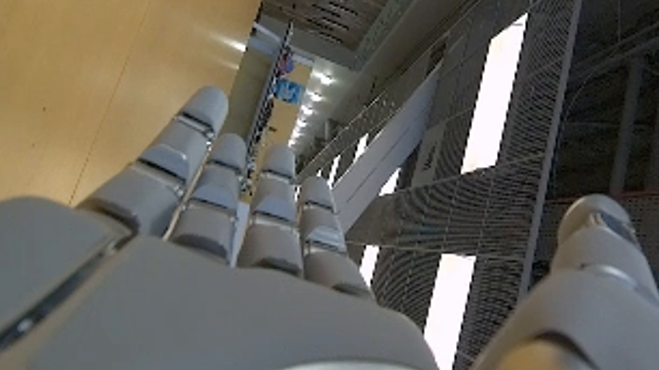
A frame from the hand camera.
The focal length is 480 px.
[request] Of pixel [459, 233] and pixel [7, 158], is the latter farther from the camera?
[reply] Nope.
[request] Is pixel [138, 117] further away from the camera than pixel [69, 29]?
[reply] Yep.
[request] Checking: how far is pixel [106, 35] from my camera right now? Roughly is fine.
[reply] ~40 centimeters.
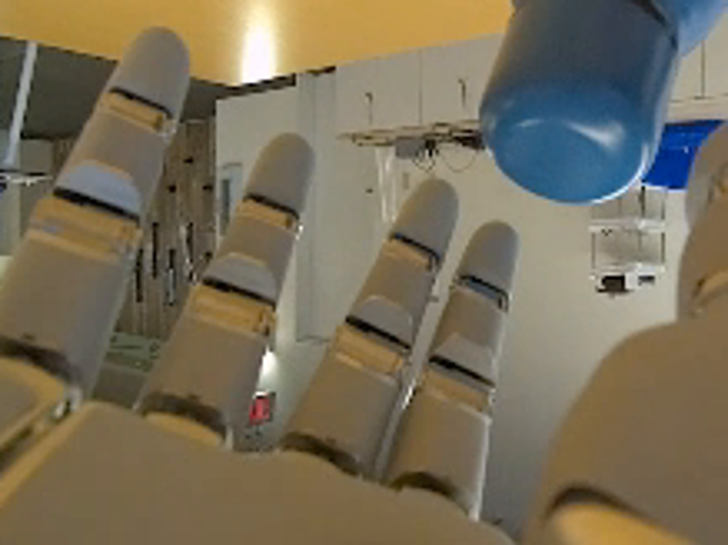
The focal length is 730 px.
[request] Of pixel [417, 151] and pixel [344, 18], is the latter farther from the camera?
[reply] Nope.
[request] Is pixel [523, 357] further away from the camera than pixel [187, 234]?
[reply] Nope.
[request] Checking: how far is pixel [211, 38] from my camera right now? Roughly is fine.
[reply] ~158 centimeters.
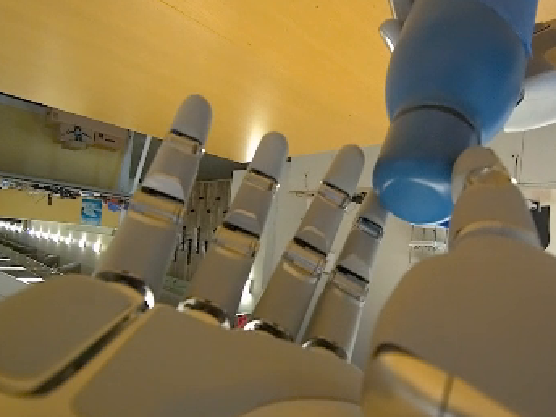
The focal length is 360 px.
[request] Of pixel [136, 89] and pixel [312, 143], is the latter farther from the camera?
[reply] Yep.
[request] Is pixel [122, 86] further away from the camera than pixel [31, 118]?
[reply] Nope.
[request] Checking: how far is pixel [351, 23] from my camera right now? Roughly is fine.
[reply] ~70 centimeters.
